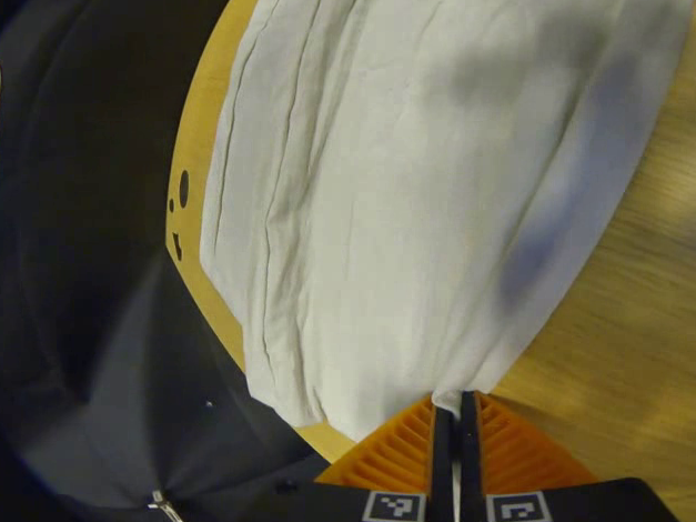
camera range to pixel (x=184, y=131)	530 millimeters
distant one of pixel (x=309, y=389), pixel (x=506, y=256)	pixel (x=309, y=389)
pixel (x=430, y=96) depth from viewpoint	134 millimeters
